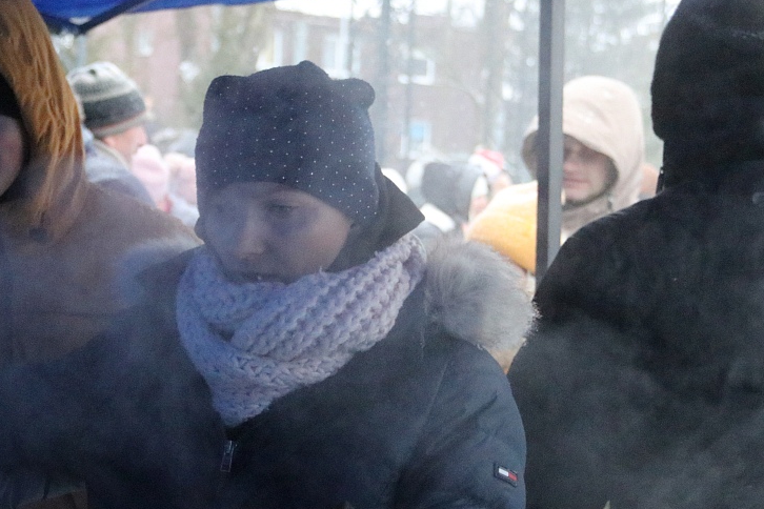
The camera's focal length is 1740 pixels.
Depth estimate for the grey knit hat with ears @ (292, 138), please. The camera is 1.92 meters from the grey knit hat with ears @ (292, 138).
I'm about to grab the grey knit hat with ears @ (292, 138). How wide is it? That'd be about 0.19 meters.
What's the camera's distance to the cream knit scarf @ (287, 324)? Depth: 1.88 meters.
